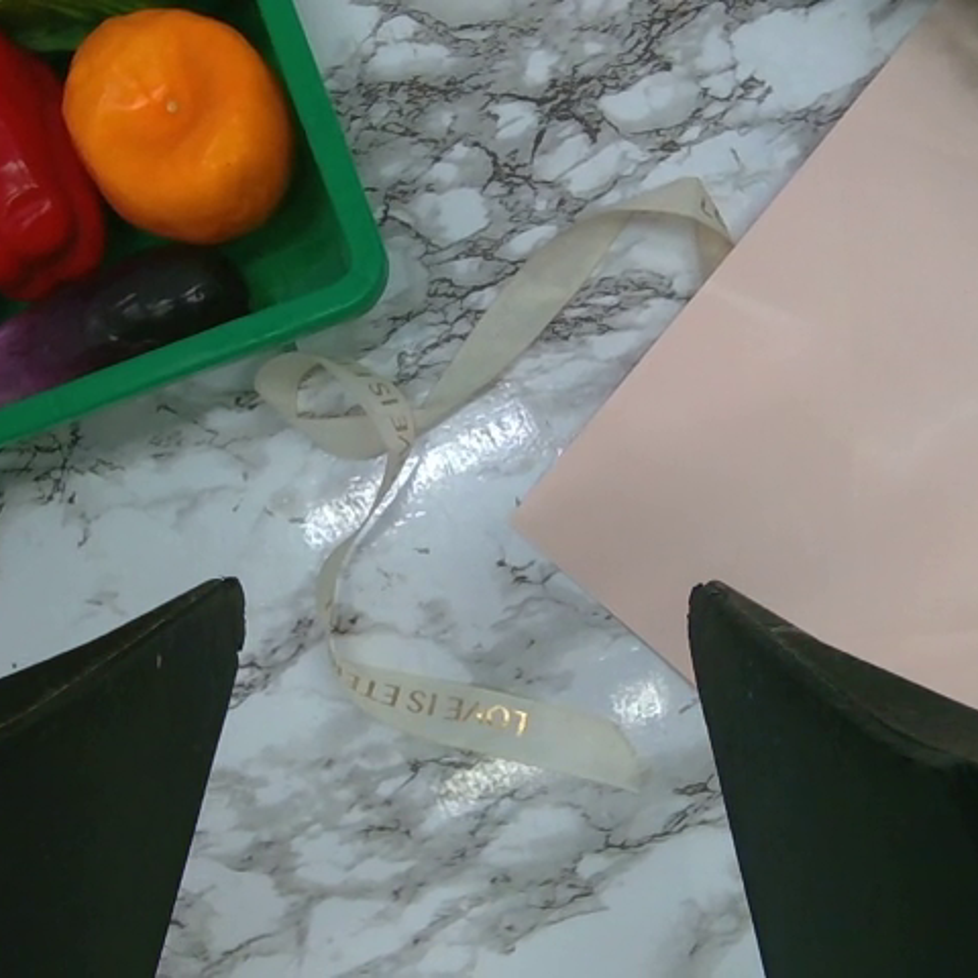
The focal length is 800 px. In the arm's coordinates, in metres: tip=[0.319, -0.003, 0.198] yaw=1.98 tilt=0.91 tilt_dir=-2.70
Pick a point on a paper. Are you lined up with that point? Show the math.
Paper: at (883, 428)
Going straight down, the gripper lands at: (502, 561)
Offset right in the picture ~ 0.156 m
Offset up in the picture ~ 0.053 m
Picture right, in the arm's axes = (cos(yaw), sin(yaw)) = (cos(1.98), sin(1.98)) = (-0.398, 0.917)
Picture up, in the arm's axes = (-sin(yaw), cos(yaw)) = (-0.917, -0.398)
Move = offset right * picture right + offset up * picture up = 0.156 * (-0.398, 0.917) + 0.053 * (-0.917, -0.398) = (-0.111, 0.122) m
New position = tip + move = (0.319, -0.003) + (-0.111, 0.122) = (0.208, 0.119) m
Distance to move = sqrt((-0.111)**2 + 0.122**2) = 0.165 m
Lined up (within 0.02 m)? 0.165 >= 0.02, so no
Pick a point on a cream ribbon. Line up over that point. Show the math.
Cream ribbon: at (457, 714)
Going straight down, the gripper lands at: (502, 561)
Offset right in the picture ~ -0.019 m
Offset up in the picture ~ -0.063 m
Picture right, in the arm's axes = (cos(yaw), sin(yaw)) = (cos(1.98), sin(1.98)) = (-0.398, 0.917)
Picture up, in the arm's axes = (-sin(yaw), cos(yaw)) = (-0.917, -0.398)
Move = offset right * picture right + offset up * picture up = -0.019 * (-0.398, 0.917) + (-0.063) * (-0.917, -0.398) = (0.065, 0.008) m
New position = tip + move = (0.319, -0.003) + (0.065, 0.008) = (0.384, 0.005) m
Distance to move = sqrt(0.065**2 + 0.008**2) = 0.065 m
Lined up before moving (within 0.02 m)? 0.065 >= 0.02, so no
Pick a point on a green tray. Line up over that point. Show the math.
Green tray: at (316, 263)
Going straight down, the gripper lands at: (502, 561)
Offset right in the picture ~ -0.075 m
Offset up in the picture ~ 0.122 m
Picture right, in the arm's axes = (cos(yaw), sin(yaw)) = (cos(1.98), sin(1.98)) = (-0.398, 0.917)
Picture up, in the arm's axes = (-sin(yaw), cos(yaw)) = (-0.917, -0.398)
Move = offset right * picture right + offset up * picture up = -0.075 * (-0.398, 0.917) + 0.122 * (-0.917, -0.398) = (-0.082, -0.117) m
New position = tip + move = (0.319, -0.003) + (-0.082, -0.117) = (0.237, -0.120) m
Distance to move = sqrt((-0.082)**2 + (-0.117)**2) = 0.143 m
Lined up before moving (within 0.02 m)? 0.143 >= 0.02, so no
